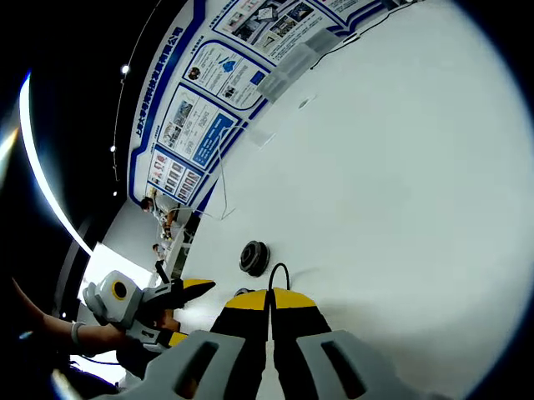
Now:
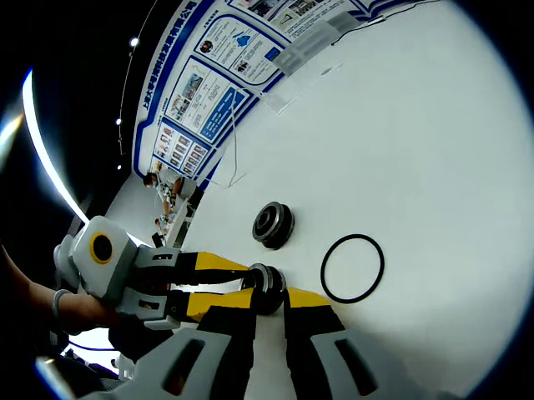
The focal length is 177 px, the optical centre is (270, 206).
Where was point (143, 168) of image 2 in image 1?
[138, 194]
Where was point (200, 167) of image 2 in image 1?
[194, 192]
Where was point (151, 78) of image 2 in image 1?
[143, 105]
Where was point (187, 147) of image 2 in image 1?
[180, 174]
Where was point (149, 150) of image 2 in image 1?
[144, 176]
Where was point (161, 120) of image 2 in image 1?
[154, 147]
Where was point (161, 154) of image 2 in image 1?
[155, 181]
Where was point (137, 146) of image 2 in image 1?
[131, 172]
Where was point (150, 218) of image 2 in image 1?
[148, 243]
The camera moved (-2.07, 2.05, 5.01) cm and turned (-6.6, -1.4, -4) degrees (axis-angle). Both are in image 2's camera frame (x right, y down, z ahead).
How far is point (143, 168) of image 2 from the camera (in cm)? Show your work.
Same point in image 1: (138, 194)
Lens distortion: too large to triangulate
Depth ≈ 346.0 cm
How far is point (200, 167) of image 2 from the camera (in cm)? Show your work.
Same point in image 1: (194, 192)
Lens distortion: small
With the camera's turn undone = (194, 192) rotated by (6.6, 1.4, 4) degrees = (200, 166)
Parallax in y = 166 − 167 = -1 px, too small to triangulate
Depth ≈ 317.0 cm
